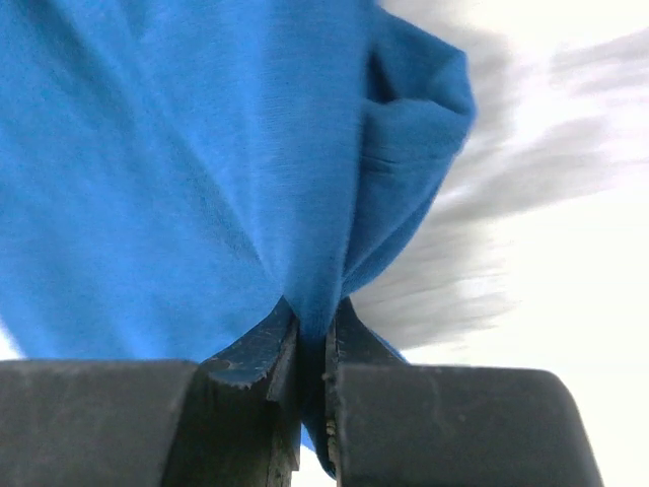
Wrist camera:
Operator: From the camera, how far is the spot at pixel x=132, y=106 in centimeters? Digits only.
Robot: 15
Operator: Need depth of the spot at pixel x=492, y=339 from the camera. (Unit: centimeters) Digits only.
Robot: 19
Operator: please estimate depth for the spot at pixel x=308, y=323
(Unit: centimeters) Digits only.
Robot: 11
Operator: Quick one: depth of the spot at pixel x=196, y=121 in centimeters? Digits only.
Robot: 14
Operator: From where this photo was taken, how far away is the spot at pixel x=502, y=57 in centimeters? Digits only.
Robot: 14
Operator: What's the camera's distance to the spot at pixel x=145, y=119 in centimeters? Digits only.
Robot: 15
Operator: Where along the depth axis is the spot at pixel x=525, y=191, counting from the camera in centimeters? Digits only.
Robot: 16
Operator: How far from the spot at pixel x=196, y=121 is the spot at pixel x=308, y=323 in centimeters? Digits only.
Robot: 8
